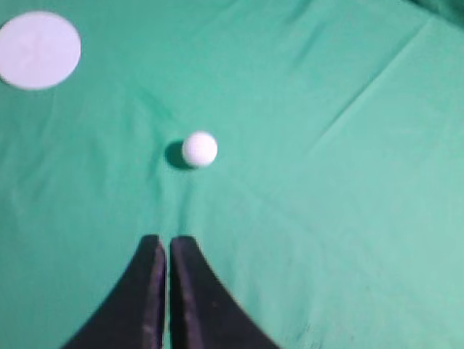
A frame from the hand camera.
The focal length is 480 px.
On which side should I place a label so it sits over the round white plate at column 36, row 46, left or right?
Left.
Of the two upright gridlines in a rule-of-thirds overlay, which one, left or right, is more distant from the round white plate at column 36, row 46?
Right.
